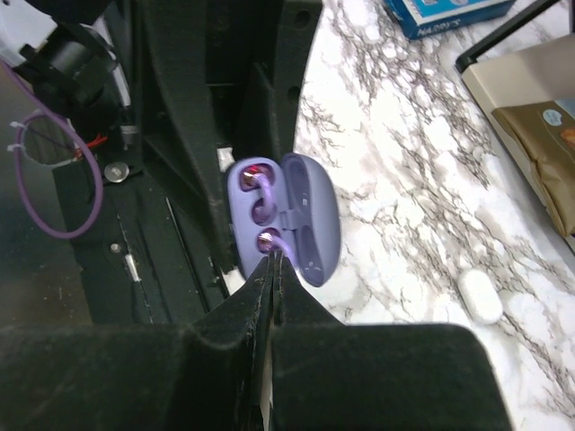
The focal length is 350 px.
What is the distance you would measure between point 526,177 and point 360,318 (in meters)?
0.316

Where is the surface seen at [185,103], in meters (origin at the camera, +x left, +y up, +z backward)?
(0.042, 0.046, -0.142)

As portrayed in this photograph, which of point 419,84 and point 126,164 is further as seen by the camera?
point 419,84

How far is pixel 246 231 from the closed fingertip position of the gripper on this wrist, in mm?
24

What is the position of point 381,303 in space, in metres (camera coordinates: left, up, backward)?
(-0.112, -0.105, -0.433)

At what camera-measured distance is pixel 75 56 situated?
35.7cm

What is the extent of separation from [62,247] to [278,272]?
41.2cm

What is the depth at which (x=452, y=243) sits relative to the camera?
46.1 cm

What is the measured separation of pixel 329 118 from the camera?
20.00 inches

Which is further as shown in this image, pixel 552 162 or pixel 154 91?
pixel 552 162

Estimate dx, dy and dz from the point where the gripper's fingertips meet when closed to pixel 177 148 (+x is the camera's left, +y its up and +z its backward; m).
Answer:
(0.048, 0.053, -0.020)

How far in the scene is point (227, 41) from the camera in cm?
14.3

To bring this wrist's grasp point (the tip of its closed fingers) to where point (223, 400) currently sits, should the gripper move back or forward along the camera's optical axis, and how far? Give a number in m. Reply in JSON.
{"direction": "back", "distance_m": 0.094}

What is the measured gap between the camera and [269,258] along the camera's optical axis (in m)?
0.143

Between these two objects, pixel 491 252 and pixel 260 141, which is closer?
pixel 260 141

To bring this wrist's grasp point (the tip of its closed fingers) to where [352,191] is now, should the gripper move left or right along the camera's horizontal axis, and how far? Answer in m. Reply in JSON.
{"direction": "right", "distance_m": 0.090}

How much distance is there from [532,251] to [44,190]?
64.2 centimetres

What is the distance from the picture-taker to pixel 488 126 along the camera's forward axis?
519 millimetres

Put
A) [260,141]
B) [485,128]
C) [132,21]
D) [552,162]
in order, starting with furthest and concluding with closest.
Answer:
1. [485,128]
2. [552,162]
3. [260,141]
4. [132,21]

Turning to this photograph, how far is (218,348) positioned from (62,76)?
412mm

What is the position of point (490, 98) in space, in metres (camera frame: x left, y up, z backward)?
(-0.287, 0.171, -0.501)

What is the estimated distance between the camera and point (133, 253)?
1.417 feet

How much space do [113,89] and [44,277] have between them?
25.9 centimetres

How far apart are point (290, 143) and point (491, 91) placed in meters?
0.467

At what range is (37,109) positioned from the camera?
479 mm

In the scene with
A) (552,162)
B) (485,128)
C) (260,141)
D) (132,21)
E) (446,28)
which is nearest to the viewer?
(132,21)

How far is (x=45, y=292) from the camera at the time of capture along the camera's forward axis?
41.1 centimetres
